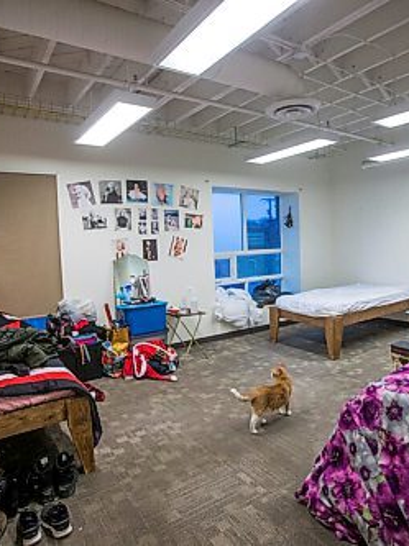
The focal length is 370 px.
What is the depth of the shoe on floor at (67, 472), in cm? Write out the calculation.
Opposite edges: (66, 451), (64, 498)
Actual span parallel to the image plane: about 26.7 cm
Apparent span = sqrt((66 - 64)^2 + (498 - 451)^2) = 47 px
Depth = focal length * actual span / apparent span = 370 * 26.7 / 47 = 210.2 cm
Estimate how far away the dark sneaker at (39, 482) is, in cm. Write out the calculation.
Opposite edges: (40, 456), (43, 503)
Actual span parallel to the image plane: about 26.2 cm
Apparent span = sqrt((43 - 40)^2 + (503 - 456)^2) = 47 px
Depth = focal length * actual span / apparent span = 370 * 26.2 / 47 = 206.3 cm
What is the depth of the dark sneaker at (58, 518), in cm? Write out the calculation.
Opposite edges: (56, 501), (56, 539)
Actual span parallel to the image plane: about 18.3 cm
Apparent span = 539 - 501 = 38 px
Depth = focal length * actual span / apparent span = 370 * 18.3 / 38 = 178.2 cm
